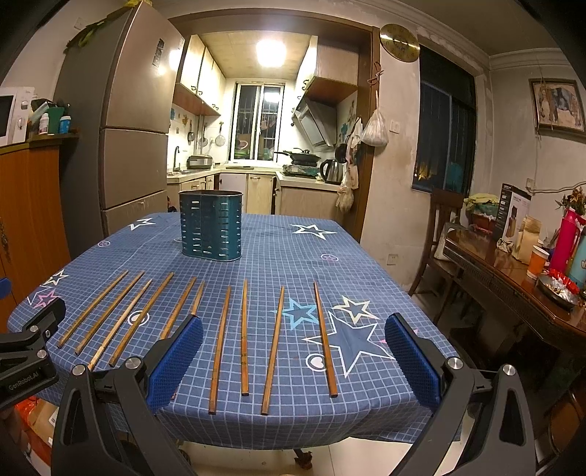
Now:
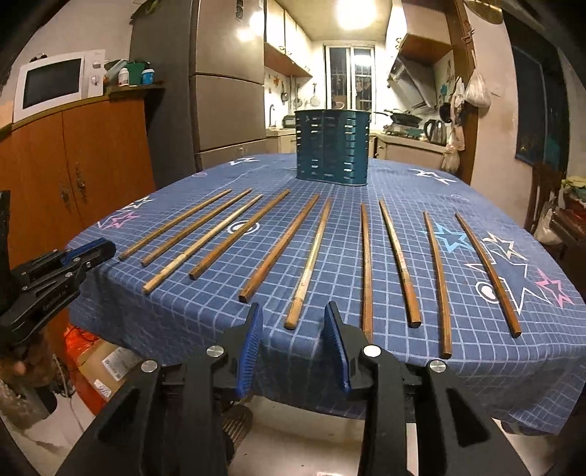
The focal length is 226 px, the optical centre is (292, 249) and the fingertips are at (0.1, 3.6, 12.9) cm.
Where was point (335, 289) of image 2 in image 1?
[197, 372]
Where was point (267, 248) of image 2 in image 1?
[154, 339]
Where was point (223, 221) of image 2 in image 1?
[125, 311]
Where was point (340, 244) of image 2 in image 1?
[204, 333]
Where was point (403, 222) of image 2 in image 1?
[258, 303]
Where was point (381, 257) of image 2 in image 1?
[232, 343]
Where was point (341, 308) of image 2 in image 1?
[199, 385]
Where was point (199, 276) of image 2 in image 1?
[115, 364]
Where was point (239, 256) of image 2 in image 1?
[137, 347]
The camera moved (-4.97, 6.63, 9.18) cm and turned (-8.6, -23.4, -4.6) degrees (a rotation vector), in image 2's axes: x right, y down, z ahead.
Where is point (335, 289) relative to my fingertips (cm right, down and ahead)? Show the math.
Match in image 1: (197, 372)
Lens distortion: too large to triangulate
Depth ≈ 15.4 cm
Right of the camera = (x - centre x) * depth / focal length = (335 - 292) * 15.4 / 226 = 2.9 cm
Down from the camera = (y - centre y) * depth / focal length = (289 - 249) * 15.4 / 226 = 2.7 cm
From the fingertips = (right, down, depth) - fingertips = (2.9, 2.7, 15.4) - (0.1, 3.6, 12.9) = (2.8, -0.9, 2.5) cm
Between the fingers? no
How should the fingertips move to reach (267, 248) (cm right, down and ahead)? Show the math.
Match in image 1: (154, 339)
Lens distortion: too large to triangulate
Depth ≈ 20.8 cm
Right of the camera = (x - centre x) * depth / focal length = (267 - 292) * 20.8 / 226 = -2.3 cm
Down from the camera = (y - centre y) * depth / focal length = (248 - 249) * 20.8 / 226 = -0.1 cm
From the fingertips = (right, down, depth) - fingertips = (-2.3, -0.1, 20.8) - (0.1, 3.6, 12.9) = (-2.4, -3.7, 7.9) cm
Between the fingers? no
